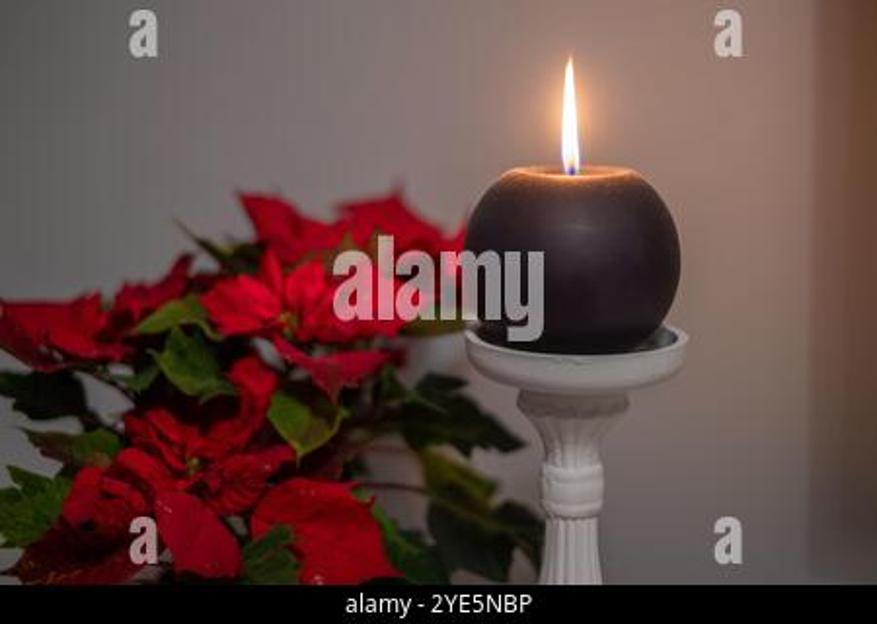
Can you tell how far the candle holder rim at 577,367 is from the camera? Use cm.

58.9

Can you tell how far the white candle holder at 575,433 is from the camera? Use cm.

62.3

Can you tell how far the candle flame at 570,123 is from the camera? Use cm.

62.9

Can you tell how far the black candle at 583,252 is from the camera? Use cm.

57.9

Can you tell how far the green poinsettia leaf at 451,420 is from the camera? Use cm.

75.2

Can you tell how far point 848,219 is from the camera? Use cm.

73.4

